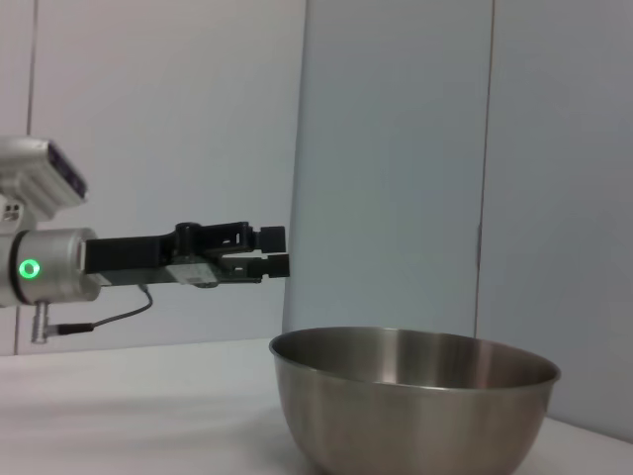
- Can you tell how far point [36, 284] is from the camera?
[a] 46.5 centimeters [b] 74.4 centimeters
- [a]
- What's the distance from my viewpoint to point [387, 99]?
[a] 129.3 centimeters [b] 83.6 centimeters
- [b]
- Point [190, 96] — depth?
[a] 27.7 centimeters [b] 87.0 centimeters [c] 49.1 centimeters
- [b]
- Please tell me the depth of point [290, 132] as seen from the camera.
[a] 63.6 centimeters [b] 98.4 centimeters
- [b]
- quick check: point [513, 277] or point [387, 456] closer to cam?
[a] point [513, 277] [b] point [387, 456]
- [b]
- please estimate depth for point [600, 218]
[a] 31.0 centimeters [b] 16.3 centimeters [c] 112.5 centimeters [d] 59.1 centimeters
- [d]
